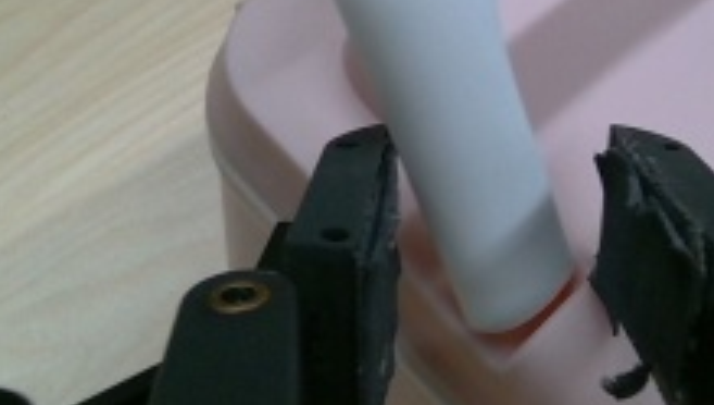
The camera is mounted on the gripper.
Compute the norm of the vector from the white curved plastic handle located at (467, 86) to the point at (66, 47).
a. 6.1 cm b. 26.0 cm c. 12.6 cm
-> b. 26.0 cm
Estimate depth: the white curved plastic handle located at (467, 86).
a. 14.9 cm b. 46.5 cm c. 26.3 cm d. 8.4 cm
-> d. 8.4 cm
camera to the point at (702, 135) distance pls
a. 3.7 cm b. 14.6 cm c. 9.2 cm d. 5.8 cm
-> b. 14.6 cm
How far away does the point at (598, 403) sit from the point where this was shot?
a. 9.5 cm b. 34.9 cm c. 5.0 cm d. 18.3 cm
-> a. 9.5 cm
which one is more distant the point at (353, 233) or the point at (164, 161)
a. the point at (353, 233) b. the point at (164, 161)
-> b. the point at (164, 161)
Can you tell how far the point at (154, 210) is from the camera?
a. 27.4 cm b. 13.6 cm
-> a. 27.4 cm
